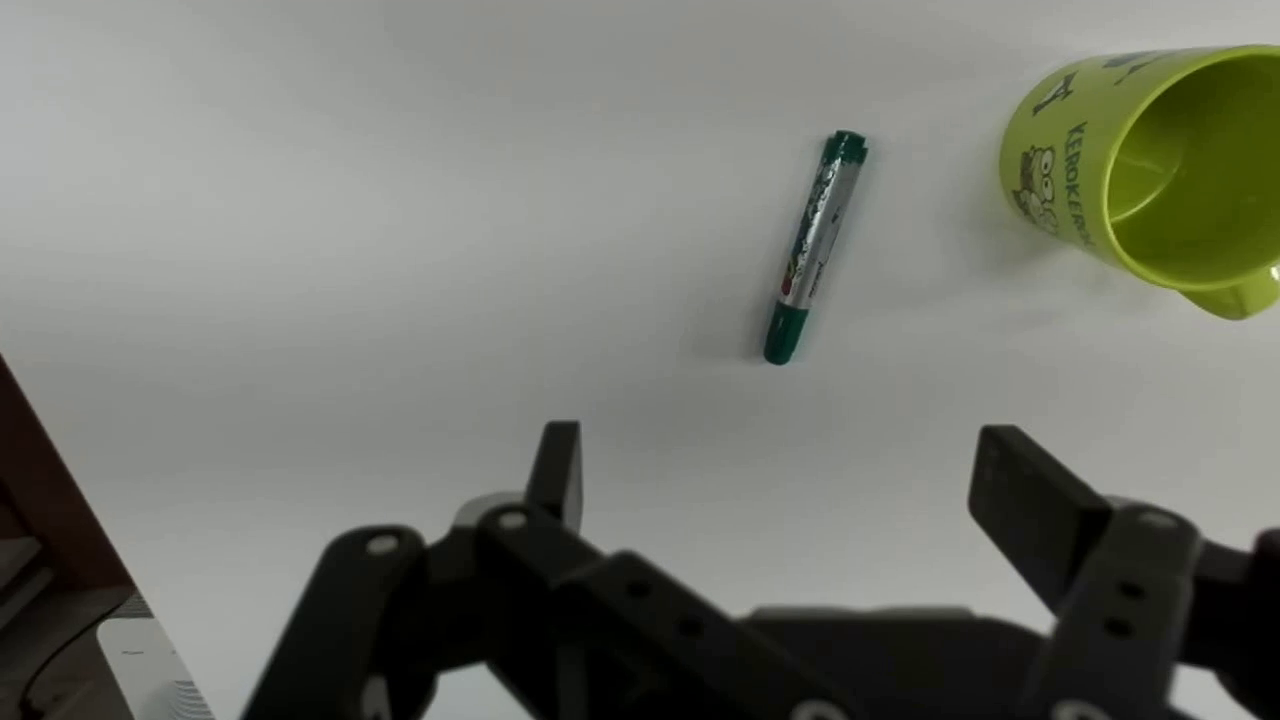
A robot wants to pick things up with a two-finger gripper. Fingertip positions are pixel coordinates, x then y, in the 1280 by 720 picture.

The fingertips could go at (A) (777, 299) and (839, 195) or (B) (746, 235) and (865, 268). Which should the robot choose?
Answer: B

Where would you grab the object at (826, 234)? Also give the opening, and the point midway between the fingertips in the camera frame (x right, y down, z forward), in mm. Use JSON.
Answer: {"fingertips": [[770, 242], [843, 260]], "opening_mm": 39, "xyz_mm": [83, -57, 373]}

